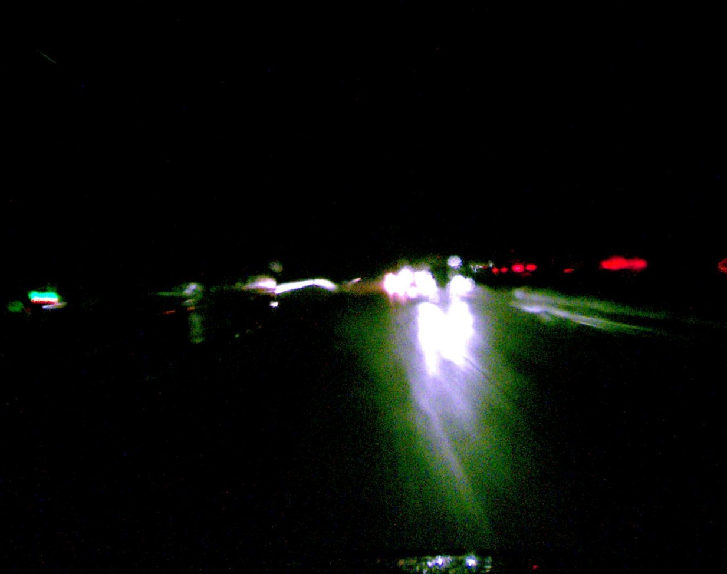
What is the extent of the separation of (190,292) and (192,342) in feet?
3.29

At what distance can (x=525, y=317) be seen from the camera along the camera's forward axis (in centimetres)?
1843

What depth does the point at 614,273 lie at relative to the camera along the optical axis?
67.4 feet

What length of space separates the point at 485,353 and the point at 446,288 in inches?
926

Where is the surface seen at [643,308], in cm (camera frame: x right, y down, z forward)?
(709, 53, 1339)

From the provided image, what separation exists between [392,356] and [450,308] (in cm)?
1393

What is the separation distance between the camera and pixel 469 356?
34.4 feet

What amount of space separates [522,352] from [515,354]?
10.7 inches

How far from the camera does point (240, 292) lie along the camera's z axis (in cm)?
1336

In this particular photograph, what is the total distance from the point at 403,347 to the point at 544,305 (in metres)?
11.0

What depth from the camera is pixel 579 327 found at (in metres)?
14.8

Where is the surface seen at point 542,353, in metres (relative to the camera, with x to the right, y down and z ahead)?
(3.60, 1.31, 10.59)

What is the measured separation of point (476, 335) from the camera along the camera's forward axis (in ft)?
45.8

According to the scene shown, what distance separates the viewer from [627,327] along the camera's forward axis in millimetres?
14013

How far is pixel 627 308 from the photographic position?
1428 centimetres

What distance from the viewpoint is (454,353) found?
10.9 meters

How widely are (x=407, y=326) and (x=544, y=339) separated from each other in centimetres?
509

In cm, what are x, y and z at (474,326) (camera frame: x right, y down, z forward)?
(346, 117, 1619)
